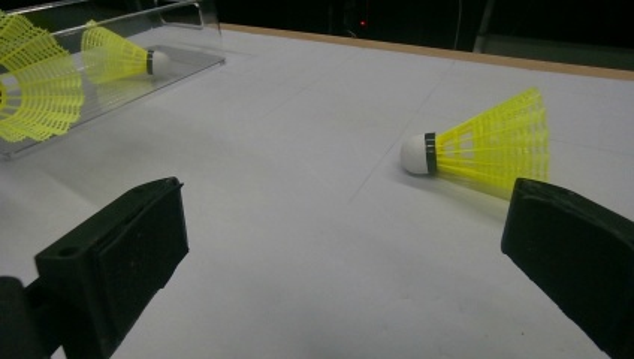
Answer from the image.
Q1. is pixel (588,328) closer than 10 centimetres to the camera
A1. Yep

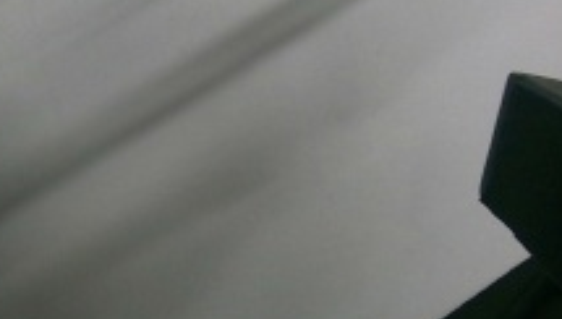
Q2. is pixel (139,56) closer than 10 centimetres to the camera
A2. Nope

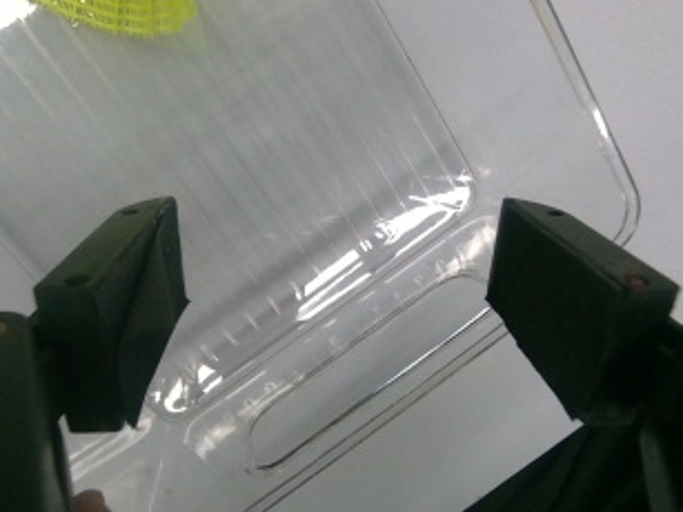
Q3. is pixel (604,397) closer than 17 centimetres to the camera
A3. Yep

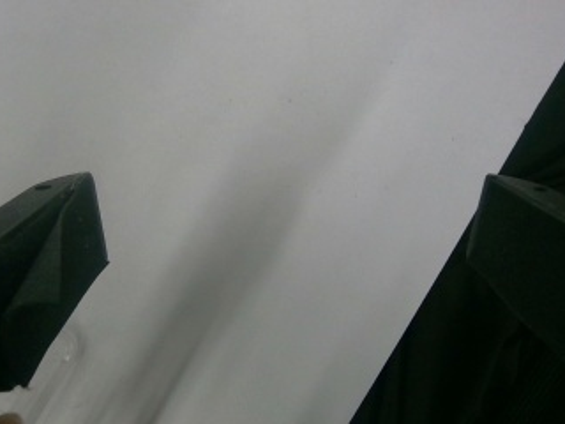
Q4. is pixel (27,334) closer than 5 centimetres to the camera
A4. Nope

